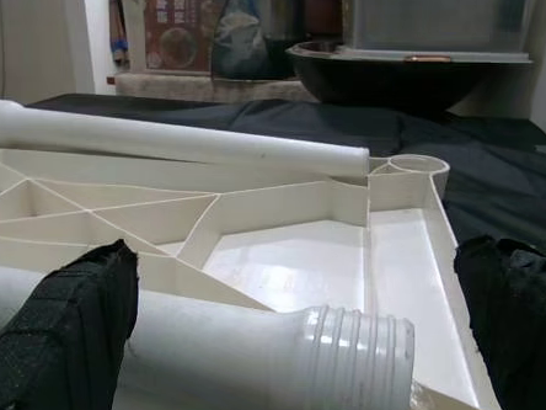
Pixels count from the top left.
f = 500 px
[request] Quick one: the point at (385,227) or the point at (60,369), which is farther out from the camera?
[reply] The point at (385,227).
[request] Estimate how far from the lens the point at (310,275) is. Don't use digits.
[reply] Thirty-one centimetres.
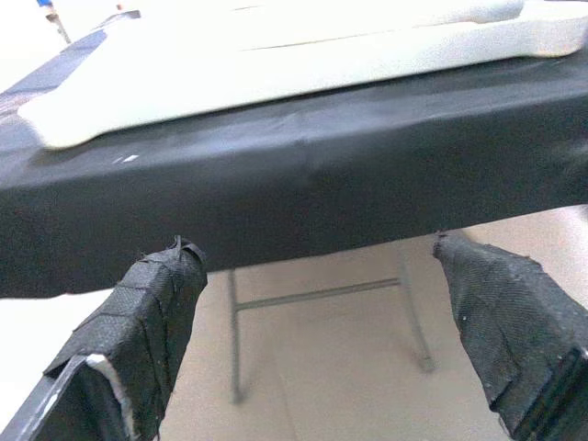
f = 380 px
[request] Quick one: the point at (511,344) or the point at (525,109), which is farther out from the camera?
[reply] The point at (525,109).
[request] Estimate how far from the lens the point at (281,408) is. Don't use digits.
[reply] Seventy-eight centimetres.
